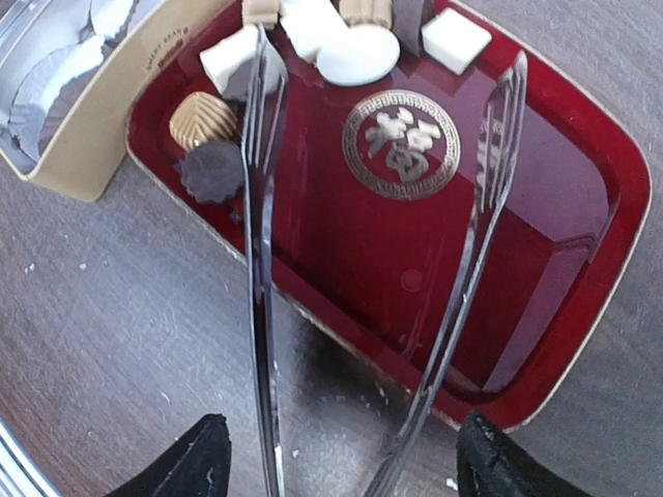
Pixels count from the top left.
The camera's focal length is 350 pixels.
How far from the camera would you say the spot at pixel x=549, y=75 is? Give it in mm. Reply in plain English.
Answer: In this image, the depth of the spot at pixel x=549, y=75 is roughly 143 mm.
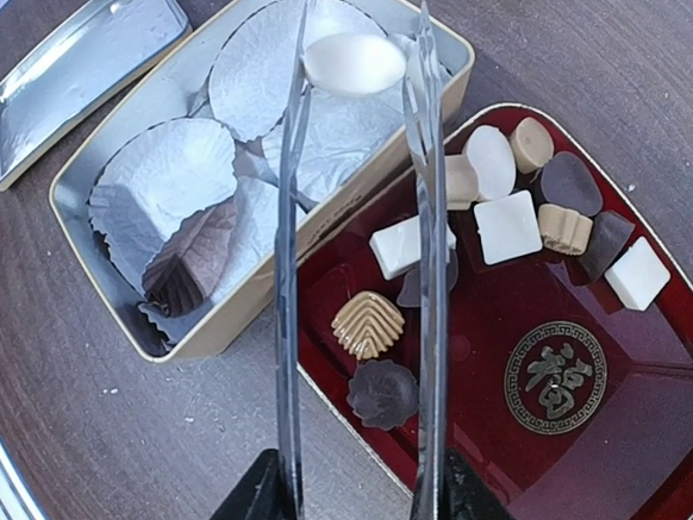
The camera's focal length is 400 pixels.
How far from the camera would you say the spot at pixel x=36, y=407 is? Give it in mm. Reply in plain English.
Answer: In this image, the depth of the spot at pixel x=36, y=407 is roughly 197 mm.
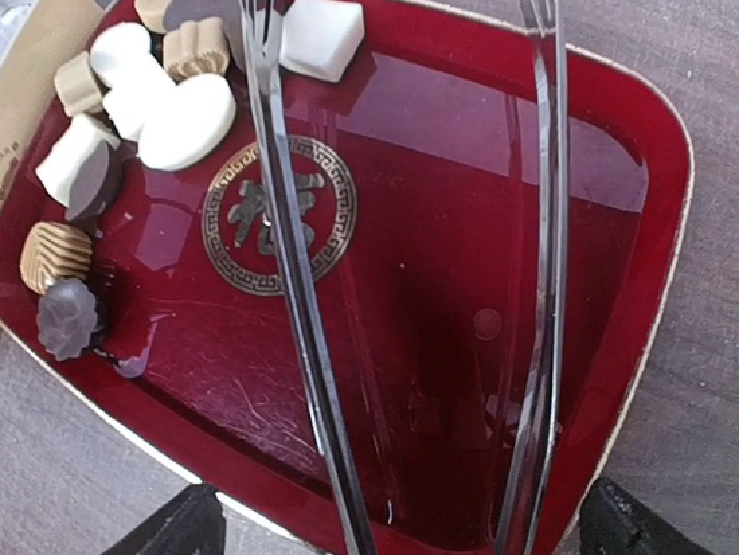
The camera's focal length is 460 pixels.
How far from the camera would you say the spot at pixel x=434, y=428 is? Give it in mm. Reply in plain English.
Answer: In this image, the depth of the spot at pixel x=434, y=428 is roughly 129 mm.
